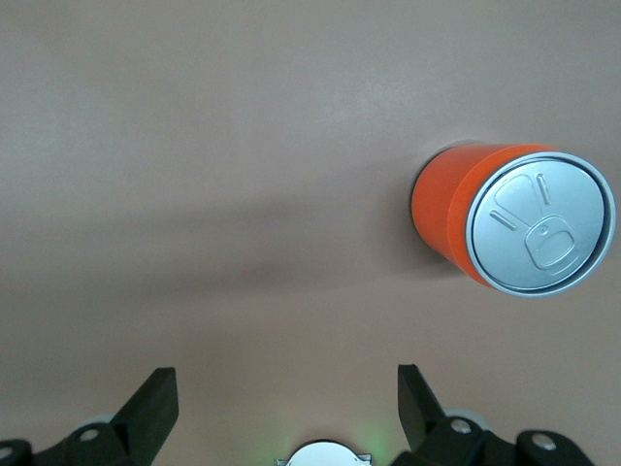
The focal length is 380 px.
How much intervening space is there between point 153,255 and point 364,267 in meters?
0.35

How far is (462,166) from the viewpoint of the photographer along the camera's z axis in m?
0.46

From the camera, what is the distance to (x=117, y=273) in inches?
24.94

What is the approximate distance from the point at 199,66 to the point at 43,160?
0.959 feet

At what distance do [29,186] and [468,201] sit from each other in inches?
25.80

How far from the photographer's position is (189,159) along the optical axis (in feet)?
1.93

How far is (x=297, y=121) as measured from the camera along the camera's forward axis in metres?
0.58

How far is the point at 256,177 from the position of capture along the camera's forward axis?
596mm

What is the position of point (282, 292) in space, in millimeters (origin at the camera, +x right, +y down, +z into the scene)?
(-51, 99, 642)

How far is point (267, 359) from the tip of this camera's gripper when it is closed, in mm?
539

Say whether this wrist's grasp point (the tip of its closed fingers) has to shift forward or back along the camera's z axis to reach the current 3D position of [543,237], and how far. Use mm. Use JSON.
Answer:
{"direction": "forward", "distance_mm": 242}

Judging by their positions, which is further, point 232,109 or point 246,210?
point 246,210

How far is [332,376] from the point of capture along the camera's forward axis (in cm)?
68.0

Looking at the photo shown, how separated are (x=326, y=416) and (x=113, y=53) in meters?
0.71

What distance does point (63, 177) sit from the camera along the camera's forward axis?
0.59 m

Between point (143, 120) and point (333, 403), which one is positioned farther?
point (333, 403)

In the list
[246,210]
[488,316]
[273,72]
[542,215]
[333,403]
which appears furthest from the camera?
[333,403]

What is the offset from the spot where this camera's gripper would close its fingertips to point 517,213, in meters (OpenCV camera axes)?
(0.230, -0.083, 0.236)

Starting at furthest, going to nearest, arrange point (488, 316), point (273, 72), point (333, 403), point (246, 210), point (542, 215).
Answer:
1. point (333, 403)
2. point (488, 316)
3. point (246, 210)
4. point (273, 72)
5. point (542, 215)

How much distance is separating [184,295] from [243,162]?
250mm

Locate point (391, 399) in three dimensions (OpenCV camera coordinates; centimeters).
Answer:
(14.5, 30.5, 69.2)

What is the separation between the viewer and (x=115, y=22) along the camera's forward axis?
1.783 feet

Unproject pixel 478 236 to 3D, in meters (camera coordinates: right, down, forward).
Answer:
(0.181, 0.002, 0.408)

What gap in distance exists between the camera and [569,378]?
0.68m

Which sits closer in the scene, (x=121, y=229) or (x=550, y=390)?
(x=121, y=229)

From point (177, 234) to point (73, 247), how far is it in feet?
0.58

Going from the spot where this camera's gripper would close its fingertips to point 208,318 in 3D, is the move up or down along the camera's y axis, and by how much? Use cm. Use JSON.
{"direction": "down", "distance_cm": 8.7}
